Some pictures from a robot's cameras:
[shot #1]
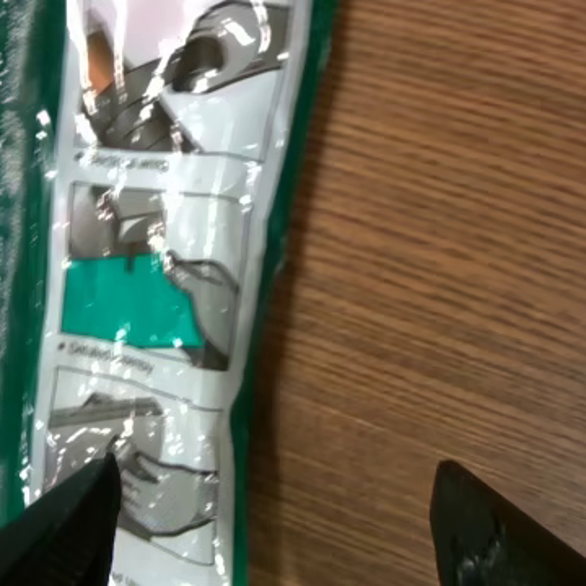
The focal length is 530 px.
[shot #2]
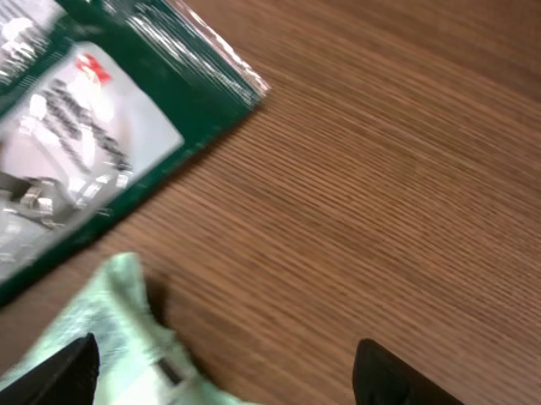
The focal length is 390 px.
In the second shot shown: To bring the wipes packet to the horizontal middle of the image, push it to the right.
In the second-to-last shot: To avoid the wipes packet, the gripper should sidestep right.
